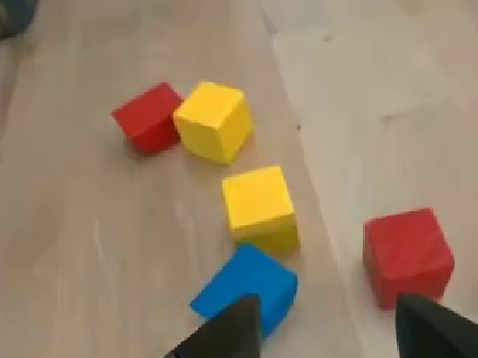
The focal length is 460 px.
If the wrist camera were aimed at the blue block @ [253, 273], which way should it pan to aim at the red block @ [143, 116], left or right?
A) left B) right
A)

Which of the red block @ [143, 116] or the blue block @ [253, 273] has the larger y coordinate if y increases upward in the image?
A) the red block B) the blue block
A)

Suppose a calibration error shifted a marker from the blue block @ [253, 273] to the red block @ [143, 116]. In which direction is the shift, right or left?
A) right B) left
B)

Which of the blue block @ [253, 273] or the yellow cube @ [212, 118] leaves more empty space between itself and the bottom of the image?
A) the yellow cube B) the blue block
A)

